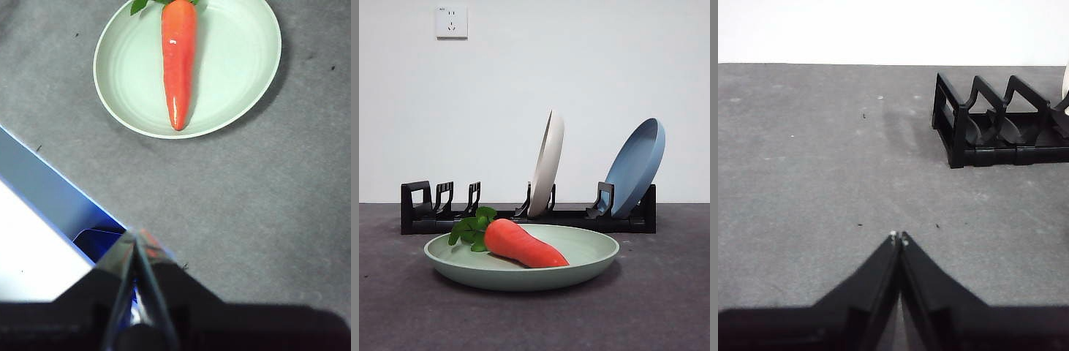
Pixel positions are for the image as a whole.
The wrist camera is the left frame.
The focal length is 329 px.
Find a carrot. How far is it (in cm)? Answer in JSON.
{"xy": [179, 58], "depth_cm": 34.1}
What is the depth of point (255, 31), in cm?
35.2
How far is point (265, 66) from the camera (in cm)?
33.4
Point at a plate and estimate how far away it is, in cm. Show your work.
Pixel: (233, 66)
Edge pixels: (93, 69), (276, 69)
Size in the image = 276 - 93 = 183 px
Physical size ≈ 19.3 cm
Depth = focal length × physical size / size in the image = 329 × 19.3 / 183 = 34.7 cm
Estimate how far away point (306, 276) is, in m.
0.287
